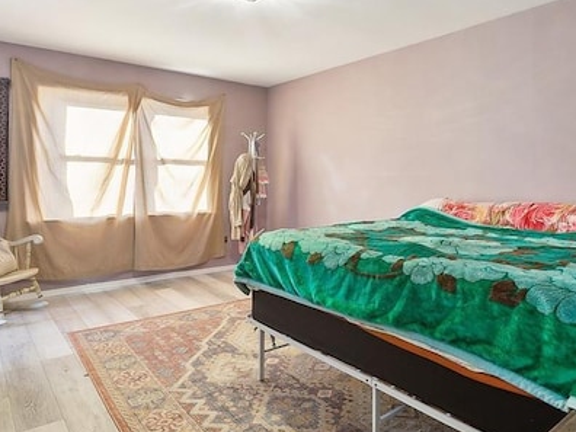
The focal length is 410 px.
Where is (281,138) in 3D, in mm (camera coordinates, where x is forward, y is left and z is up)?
(5241, 79, 1010)

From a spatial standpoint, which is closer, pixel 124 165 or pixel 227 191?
pixel 124 165

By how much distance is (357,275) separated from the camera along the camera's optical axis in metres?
1.81

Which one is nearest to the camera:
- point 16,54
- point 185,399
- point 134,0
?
point 185,399

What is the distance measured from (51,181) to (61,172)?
4.8 inches

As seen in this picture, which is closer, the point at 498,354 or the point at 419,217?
the point at 498,354

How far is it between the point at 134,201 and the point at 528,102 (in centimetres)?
380

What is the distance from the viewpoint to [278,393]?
7.62ft

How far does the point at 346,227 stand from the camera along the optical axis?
8.74ft

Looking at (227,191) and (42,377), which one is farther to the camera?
(227,191)

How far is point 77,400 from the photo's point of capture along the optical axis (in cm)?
226

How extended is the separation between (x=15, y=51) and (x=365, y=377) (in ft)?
13.4

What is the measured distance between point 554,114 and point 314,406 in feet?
8.13

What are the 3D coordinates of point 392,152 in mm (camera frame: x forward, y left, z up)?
(3865, -997, 620)

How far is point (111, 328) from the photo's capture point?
3269 millimetres

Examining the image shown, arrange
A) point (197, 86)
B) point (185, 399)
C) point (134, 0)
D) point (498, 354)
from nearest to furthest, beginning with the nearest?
point (498, 354), point (185, 399), point (134, 0), point (197, 86)

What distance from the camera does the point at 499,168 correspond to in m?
3.10

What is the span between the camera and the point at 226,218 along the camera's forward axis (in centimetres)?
524

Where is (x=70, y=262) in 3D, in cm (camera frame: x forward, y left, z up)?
(409, 214, -45)

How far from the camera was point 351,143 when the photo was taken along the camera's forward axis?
428 centimetres

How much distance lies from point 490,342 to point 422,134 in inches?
102

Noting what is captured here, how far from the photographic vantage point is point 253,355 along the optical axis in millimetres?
2796

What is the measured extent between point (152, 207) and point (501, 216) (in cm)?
344
